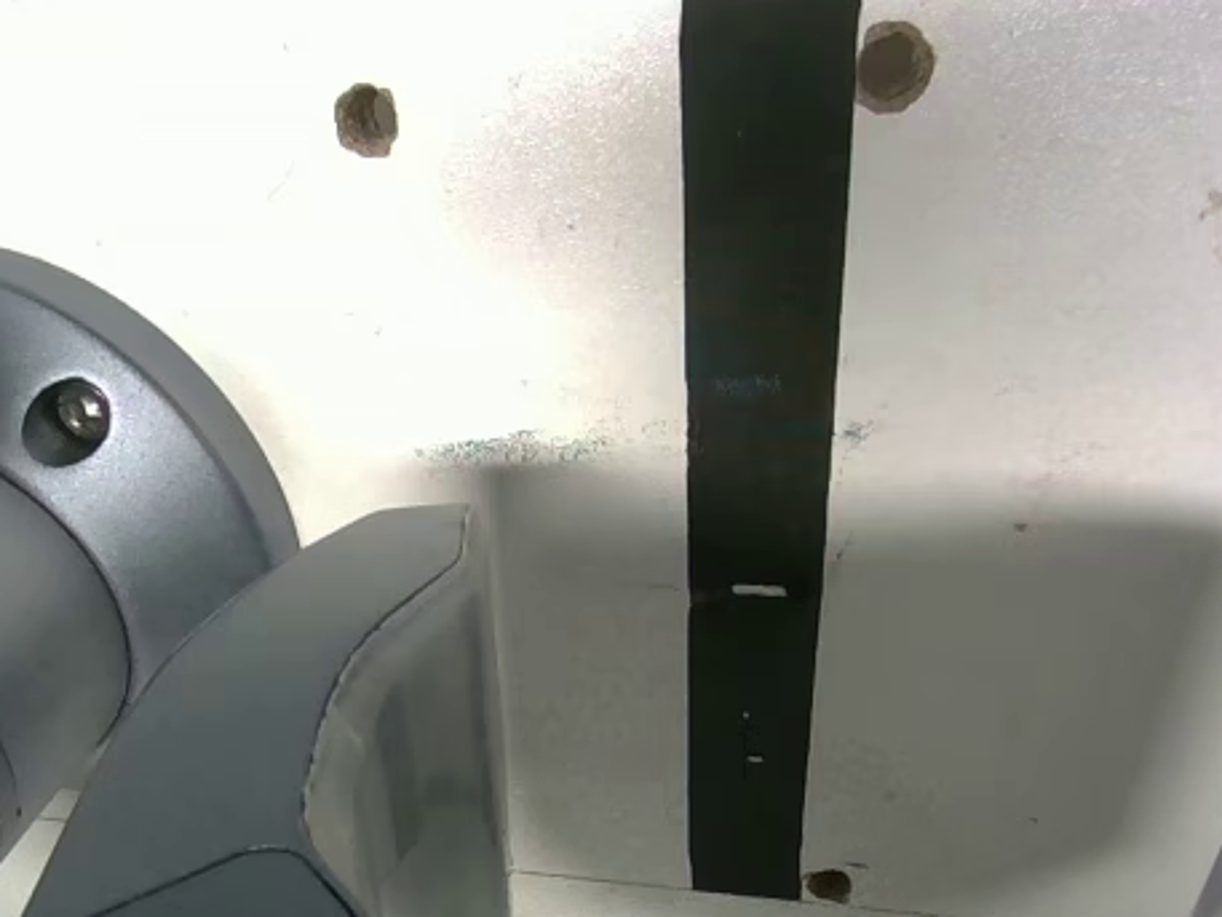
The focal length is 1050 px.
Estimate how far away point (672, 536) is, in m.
0.159
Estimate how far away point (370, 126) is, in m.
0.136
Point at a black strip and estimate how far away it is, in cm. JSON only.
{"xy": [768, 49], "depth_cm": 12.1}
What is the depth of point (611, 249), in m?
0.138
